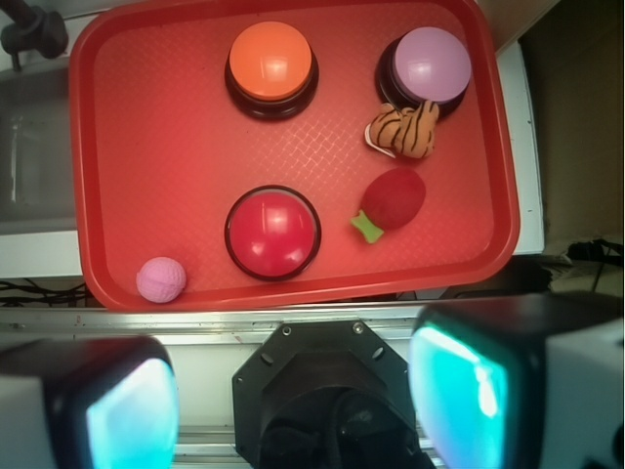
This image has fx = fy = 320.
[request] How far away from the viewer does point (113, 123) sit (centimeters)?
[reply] Approx. 34.9 centimeters.
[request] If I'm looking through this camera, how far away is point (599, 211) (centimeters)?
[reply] Approx. 32.1 centimeters.
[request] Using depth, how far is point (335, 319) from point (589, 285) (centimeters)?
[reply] Approx. 30.2 centimeters.
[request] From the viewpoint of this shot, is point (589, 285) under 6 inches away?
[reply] No.
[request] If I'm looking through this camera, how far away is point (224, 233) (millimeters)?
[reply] Approx. 342 millimeters.
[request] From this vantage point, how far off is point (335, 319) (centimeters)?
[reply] Approx. 33.0 centimeters.
